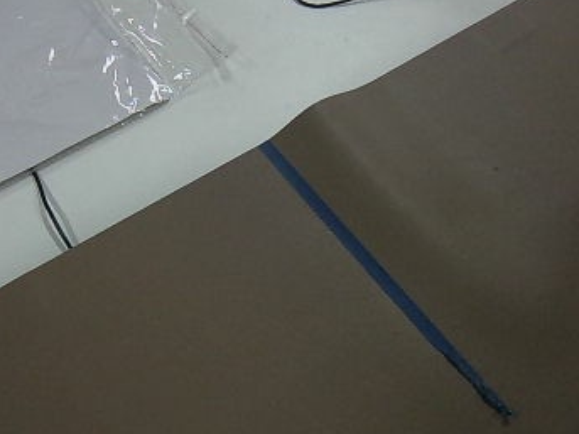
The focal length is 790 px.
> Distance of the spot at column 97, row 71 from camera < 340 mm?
no
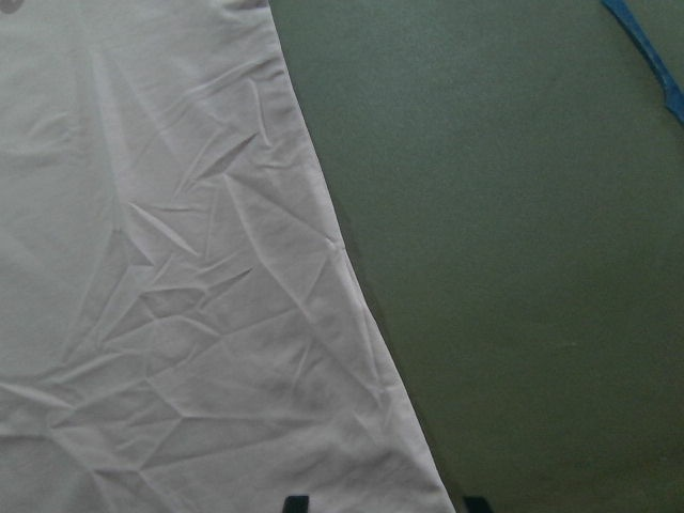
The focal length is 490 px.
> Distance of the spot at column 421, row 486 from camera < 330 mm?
yes
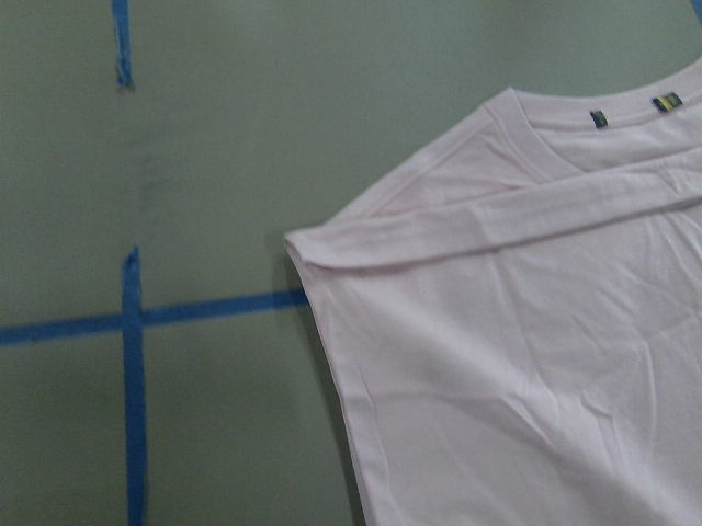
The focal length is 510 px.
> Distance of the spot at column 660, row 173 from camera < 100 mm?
no
